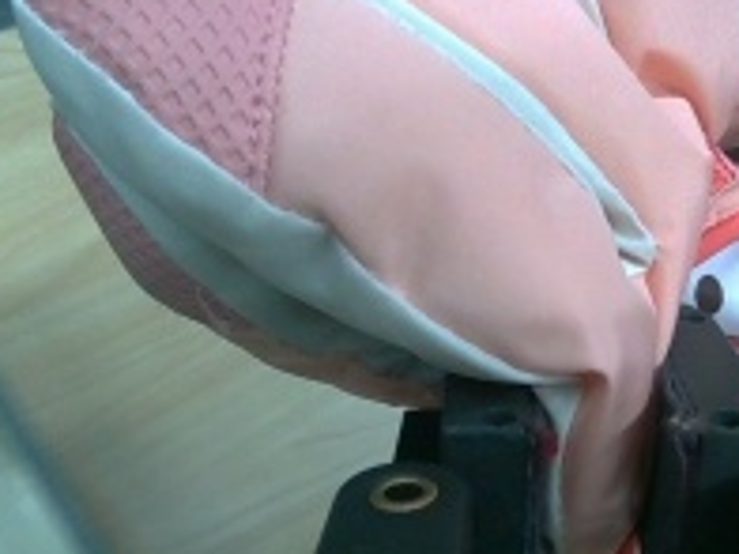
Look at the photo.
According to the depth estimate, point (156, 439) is 30.9 cm from the camera.
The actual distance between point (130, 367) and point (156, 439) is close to 3.2 cm.
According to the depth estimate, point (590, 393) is 8.0 cm from the camera.
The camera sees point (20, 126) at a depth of 38.6 cm.
